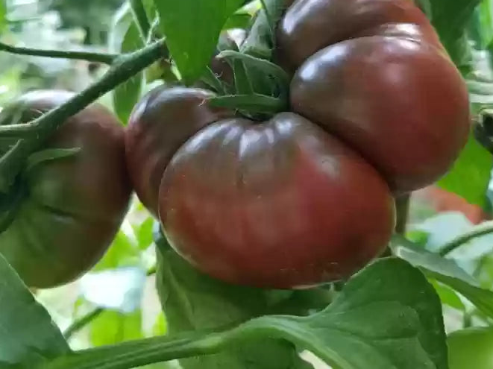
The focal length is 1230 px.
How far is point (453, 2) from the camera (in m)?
0.462
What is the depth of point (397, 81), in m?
0.363
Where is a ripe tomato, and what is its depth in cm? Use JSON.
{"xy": [308, 147], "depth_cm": 36.0}
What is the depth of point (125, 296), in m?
0.446
